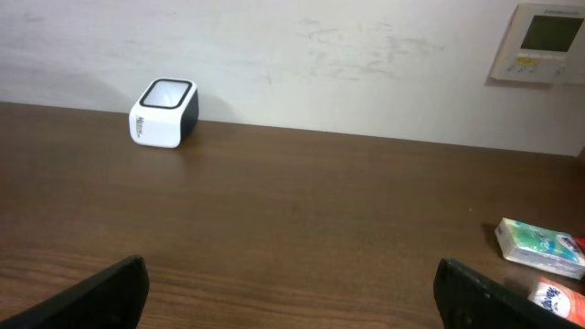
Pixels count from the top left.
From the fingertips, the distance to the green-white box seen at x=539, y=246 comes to thirty-six centimetres.
